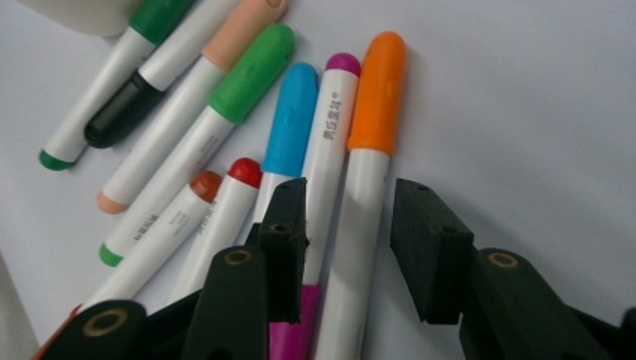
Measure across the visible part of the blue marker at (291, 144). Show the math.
True span ≈ 1.5 cm
Edges: (269, 140), (306, 148)
Span in the image = √((306 − 269)² + (148 − 140)²) = 38 px
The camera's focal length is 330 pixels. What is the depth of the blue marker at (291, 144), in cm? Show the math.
Depth = focal length × true span ÷ span in the image = 330 × 1.5 ÷ 38 = 13.0 cm
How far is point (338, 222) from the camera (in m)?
0.12
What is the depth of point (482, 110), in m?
0.12
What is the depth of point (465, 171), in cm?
11.7
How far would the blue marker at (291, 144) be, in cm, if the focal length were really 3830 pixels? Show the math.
Depth = focal length × true span ÷ span in the image = 3830 × 1.5 ÷ 38 = 151.2 cm
